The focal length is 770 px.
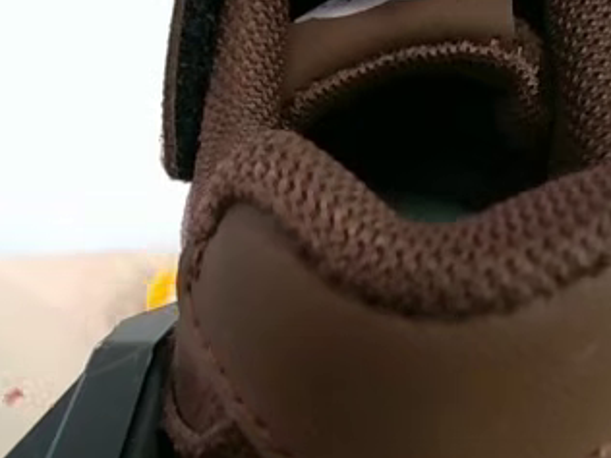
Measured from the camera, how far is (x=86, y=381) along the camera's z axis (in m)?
0.075

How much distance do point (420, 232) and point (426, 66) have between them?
0.024 m

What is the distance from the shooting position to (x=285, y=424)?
0.059m

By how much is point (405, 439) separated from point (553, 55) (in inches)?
1.55

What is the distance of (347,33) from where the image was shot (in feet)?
0.244

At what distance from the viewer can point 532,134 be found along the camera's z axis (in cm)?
7.4

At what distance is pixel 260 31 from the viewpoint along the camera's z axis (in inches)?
2.94

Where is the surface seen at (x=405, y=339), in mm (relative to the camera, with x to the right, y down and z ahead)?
(7, 8, 54)

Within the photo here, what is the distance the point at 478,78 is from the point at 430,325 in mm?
30

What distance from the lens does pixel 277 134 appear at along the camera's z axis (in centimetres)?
6.4

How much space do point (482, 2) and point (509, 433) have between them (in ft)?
0.134

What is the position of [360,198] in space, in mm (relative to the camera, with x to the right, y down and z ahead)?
(4, -2, 58)

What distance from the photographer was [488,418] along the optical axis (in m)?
0.055

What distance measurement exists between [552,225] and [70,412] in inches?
1.84

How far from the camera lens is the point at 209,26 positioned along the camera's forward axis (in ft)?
0.260

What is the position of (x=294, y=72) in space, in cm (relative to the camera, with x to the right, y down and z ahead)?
(-0.1, -1.5, 7.5)

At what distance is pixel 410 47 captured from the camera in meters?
0.074
